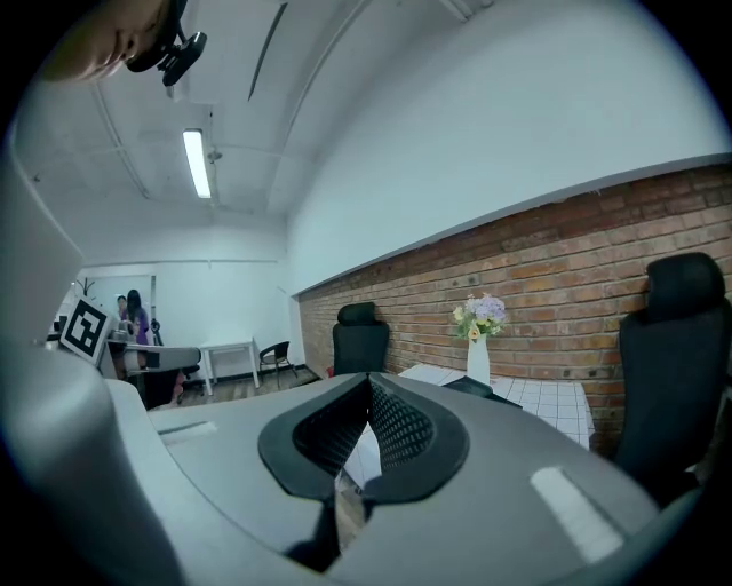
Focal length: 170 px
**Question:** Give the depth of the spot seen at 480,388 relative to the camera. [centimeters] Number only.
**Answer:** 46.9

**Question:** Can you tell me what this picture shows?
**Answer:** A fisheye view over a grey gripper with black textured fingers, looking into a room with a brick and white wall, black chairs, a table with a vase of flowers, and people in the background.

**Question:** Compute the depth of the surface at 439,362 in camera coordinates. [centimeters] Number only.
**Answer:** 84.8

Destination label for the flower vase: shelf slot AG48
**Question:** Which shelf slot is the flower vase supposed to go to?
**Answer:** Shelf slot AG48

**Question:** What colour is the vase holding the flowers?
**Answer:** White

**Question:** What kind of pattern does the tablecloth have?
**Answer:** A grid of thin dark lines

